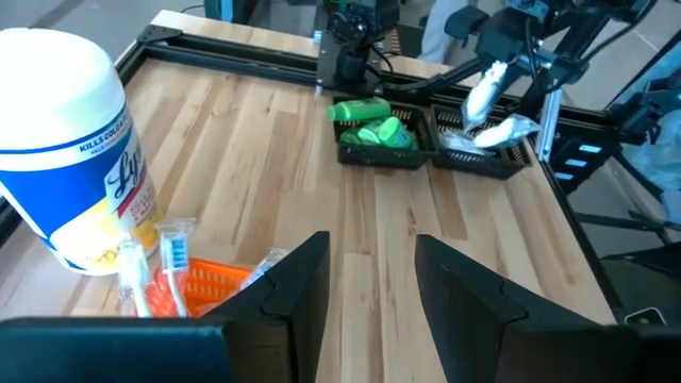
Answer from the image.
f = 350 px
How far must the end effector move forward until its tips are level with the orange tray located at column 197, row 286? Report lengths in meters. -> 0.191
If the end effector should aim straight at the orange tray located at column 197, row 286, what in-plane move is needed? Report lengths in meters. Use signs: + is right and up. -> -0.155, -0.147
